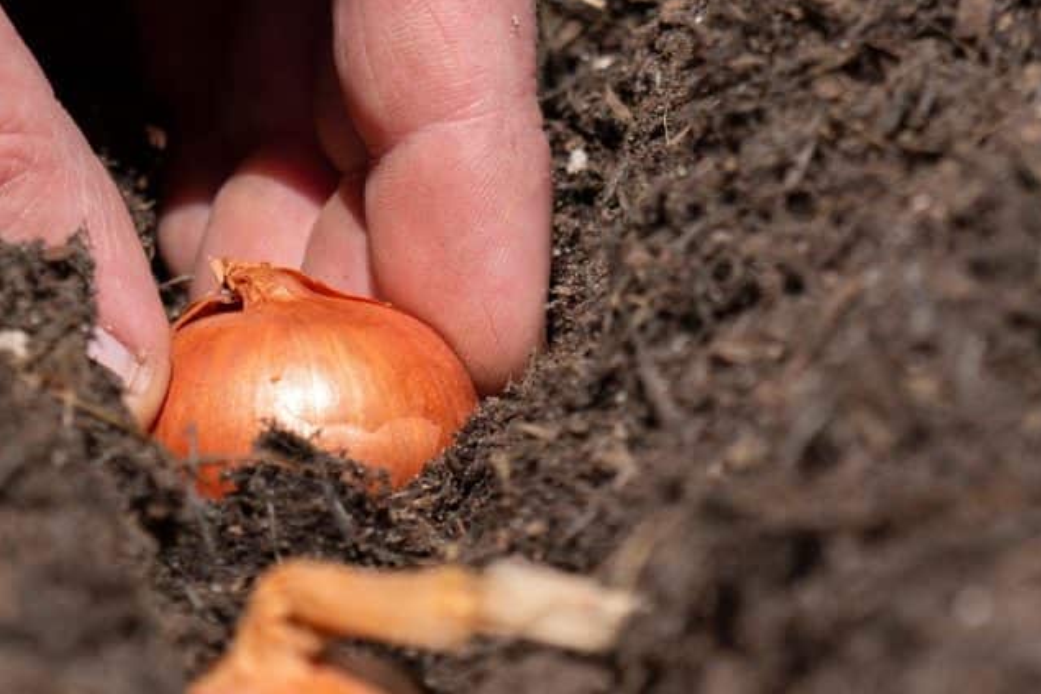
What's the range from the camera to the orange onion set at (307, 378) (mm)?

255 millimeters.

